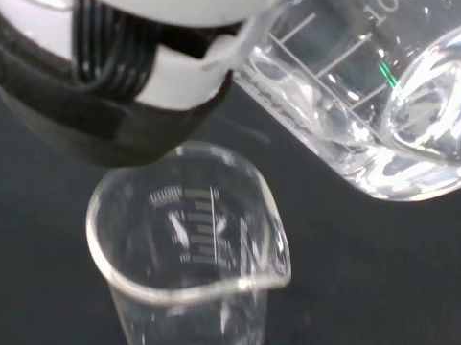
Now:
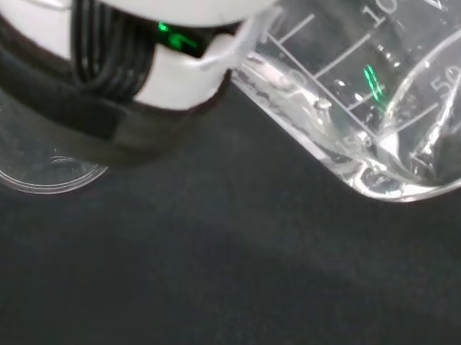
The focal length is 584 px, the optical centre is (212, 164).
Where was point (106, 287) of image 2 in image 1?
out of view
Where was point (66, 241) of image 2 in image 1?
out of view
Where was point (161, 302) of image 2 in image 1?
out of view
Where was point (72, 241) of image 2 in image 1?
out of view
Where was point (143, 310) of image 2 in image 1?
out of view
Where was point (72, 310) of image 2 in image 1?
out of view
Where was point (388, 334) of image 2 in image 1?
out of view
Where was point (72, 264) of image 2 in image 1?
out of view
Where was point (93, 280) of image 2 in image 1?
out of view
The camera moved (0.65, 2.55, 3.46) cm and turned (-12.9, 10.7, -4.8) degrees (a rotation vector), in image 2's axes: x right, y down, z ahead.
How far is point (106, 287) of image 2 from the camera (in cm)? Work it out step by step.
Same point in image 1: out of view, so can't triangulate
Estimated depth ≈ 22.9 cm
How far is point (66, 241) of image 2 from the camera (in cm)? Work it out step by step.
Same point in image 1: out of view, so can't triangulate
Estimated depth ≈ 23.5 cm
